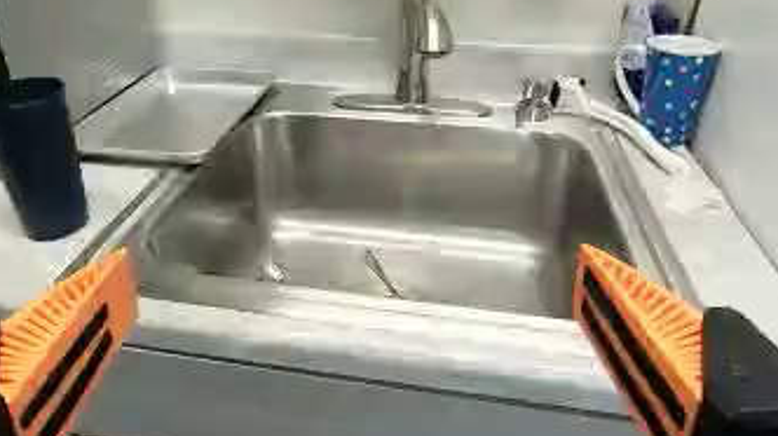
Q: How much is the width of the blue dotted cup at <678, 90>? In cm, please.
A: ~7.8 cm.
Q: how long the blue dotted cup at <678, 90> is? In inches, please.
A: ~5.5 in.
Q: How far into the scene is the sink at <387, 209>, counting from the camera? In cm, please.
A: ~93.8 cm.
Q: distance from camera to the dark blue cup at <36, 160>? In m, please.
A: ~0.576 m.
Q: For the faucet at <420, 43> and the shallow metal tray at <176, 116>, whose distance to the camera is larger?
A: The shallow metal tray.
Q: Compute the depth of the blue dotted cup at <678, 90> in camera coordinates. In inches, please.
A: ~29.2 in.
